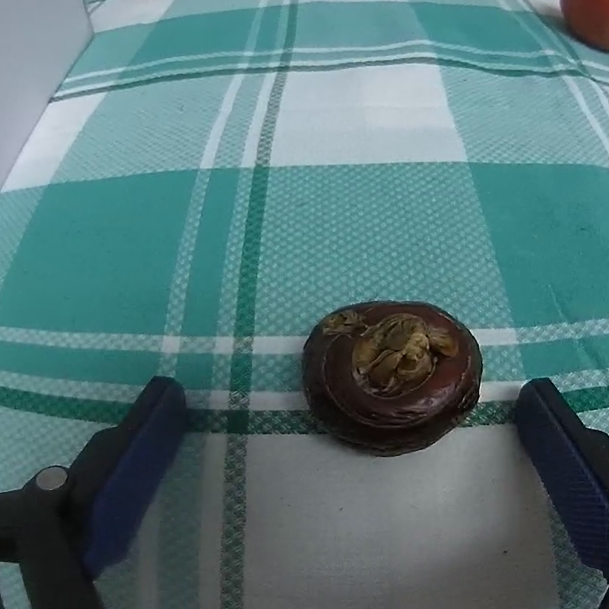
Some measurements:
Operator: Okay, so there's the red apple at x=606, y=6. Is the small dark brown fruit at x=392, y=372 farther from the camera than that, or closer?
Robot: closer
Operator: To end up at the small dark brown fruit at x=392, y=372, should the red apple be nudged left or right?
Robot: left
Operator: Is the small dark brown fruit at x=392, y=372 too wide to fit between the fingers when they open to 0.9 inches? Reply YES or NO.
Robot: YES
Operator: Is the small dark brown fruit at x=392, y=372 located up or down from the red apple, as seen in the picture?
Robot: down
